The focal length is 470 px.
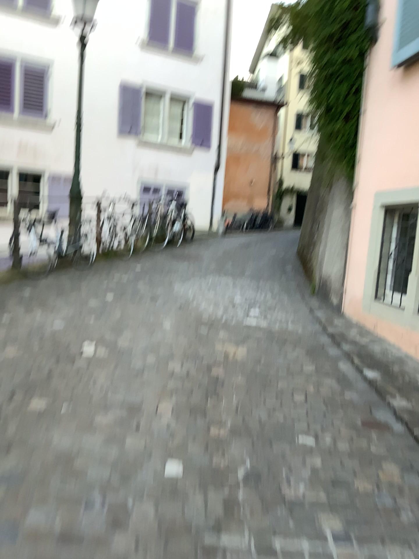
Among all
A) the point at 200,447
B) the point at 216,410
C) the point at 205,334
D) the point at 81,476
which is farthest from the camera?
the point at 205,334

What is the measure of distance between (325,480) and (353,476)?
0.16m

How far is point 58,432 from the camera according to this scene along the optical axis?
2.29 meters

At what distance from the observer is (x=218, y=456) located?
7.43 feet

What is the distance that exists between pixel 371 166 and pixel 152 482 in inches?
152

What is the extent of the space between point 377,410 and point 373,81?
3.27 meters

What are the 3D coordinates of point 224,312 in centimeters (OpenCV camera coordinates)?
(17, 40, 480)

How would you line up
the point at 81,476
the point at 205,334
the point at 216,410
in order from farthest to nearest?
1. the point at 205,334
2. the point at 216,410
3. the point at 81,476

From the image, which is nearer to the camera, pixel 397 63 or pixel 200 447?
pixel 200 447

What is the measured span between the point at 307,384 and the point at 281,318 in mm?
1570

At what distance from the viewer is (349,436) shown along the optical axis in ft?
8.53

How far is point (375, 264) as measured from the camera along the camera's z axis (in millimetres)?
4676

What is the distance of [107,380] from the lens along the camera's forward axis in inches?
117

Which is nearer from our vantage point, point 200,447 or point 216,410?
point 200,447

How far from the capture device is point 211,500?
1.93m

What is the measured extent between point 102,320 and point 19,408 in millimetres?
1686

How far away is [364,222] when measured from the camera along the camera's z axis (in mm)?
4777

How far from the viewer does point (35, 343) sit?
345 cm

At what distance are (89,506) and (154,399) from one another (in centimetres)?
99

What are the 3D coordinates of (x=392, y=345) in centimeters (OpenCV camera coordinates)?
(164, 64, 414)

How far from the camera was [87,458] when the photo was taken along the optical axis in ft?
6.93

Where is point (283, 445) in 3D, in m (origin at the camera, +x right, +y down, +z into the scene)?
(0.39, 0.90, 2.44)
